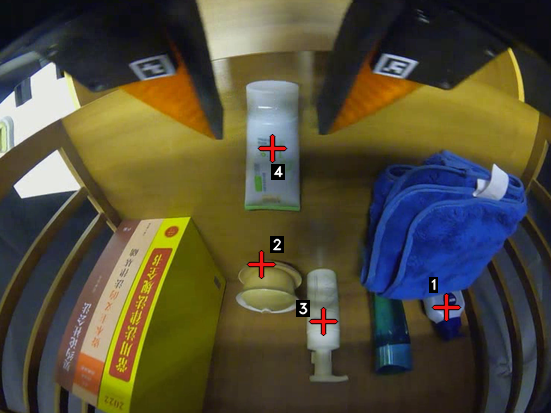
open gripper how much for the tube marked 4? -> 0.040 m
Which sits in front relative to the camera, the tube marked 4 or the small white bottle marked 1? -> the tube
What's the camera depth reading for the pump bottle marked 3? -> 0.292 m
